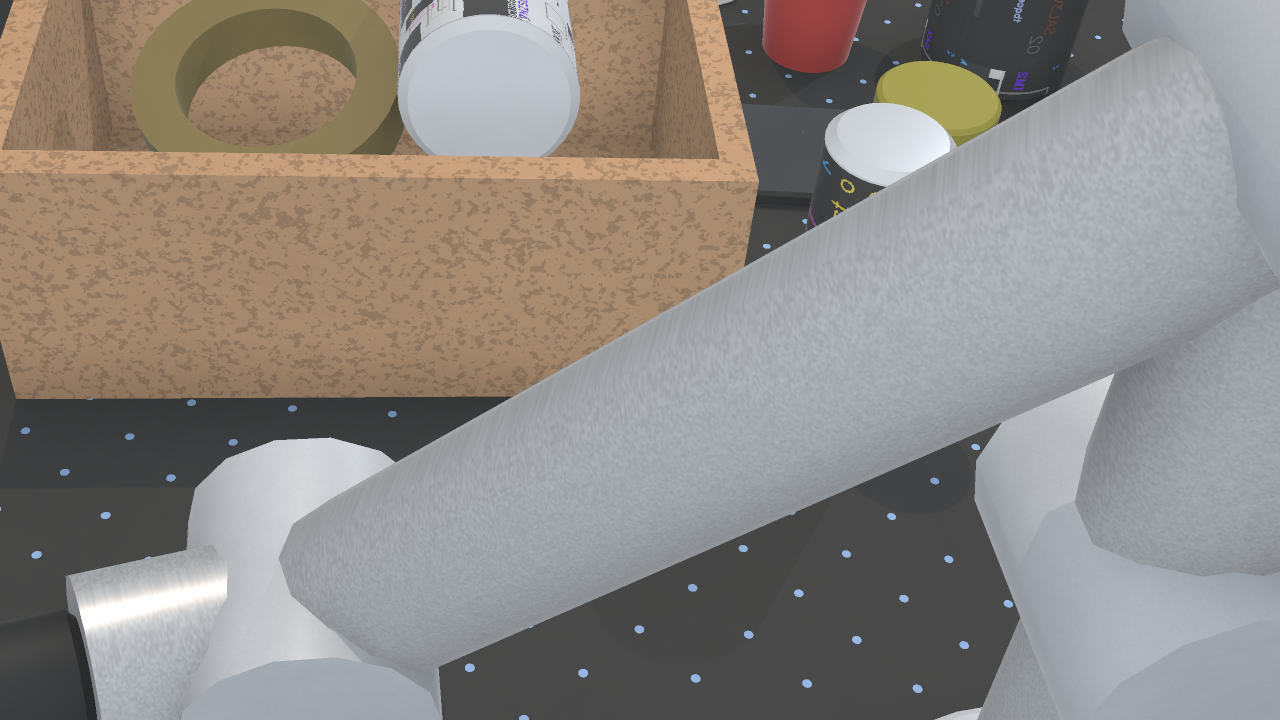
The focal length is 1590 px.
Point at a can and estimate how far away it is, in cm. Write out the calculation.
Location: (487, 76)
Opposite edges: (398, 78), (578, 78)
Apparent size = 578 - 398 = 180 px
Real size ≈ 7.2 cm
Distance = focal length · real size / apparent size = 1590 · 7.2 / 180 = 63.6 cm
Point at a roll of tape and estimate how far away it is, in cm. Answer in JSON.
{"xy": [261, 26], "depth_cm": 69.8}
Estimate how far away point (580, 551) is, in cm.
41.5
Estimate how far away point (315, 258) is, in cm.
62.7
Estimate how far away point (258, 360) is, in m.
0.66
